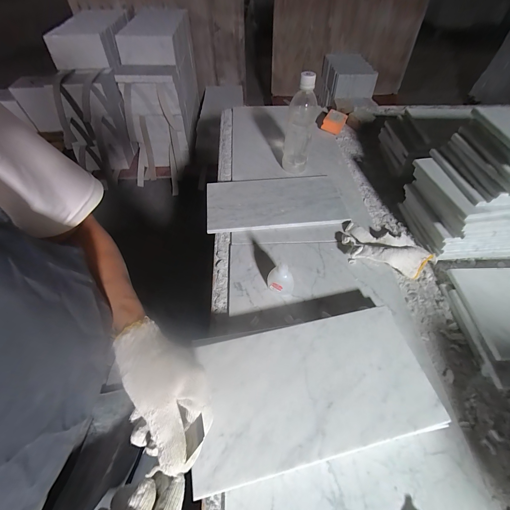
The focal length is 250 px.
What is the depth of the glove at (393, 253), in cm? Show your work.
Edges: (342, 233), (434, 259)
Physical size ≈ 18.2 cm
Size in the image = √((434 - 342)² + (259 - 233)²) = 96 px
Depth = focal length · physical size / size in the image = 250 · 18.2 / 96 = 47.4 cm
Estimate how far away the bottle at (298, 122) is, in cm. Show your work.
Edges: (313, 72), (287, 172)
Physical size ≈ 23.8 cm
Size in the image = √((313 - 287)² + (172 - 72)²) = 103 px
Depth = focal length · physical size / size in the image = 250 · 23.8 / 103 = 57.8 cm
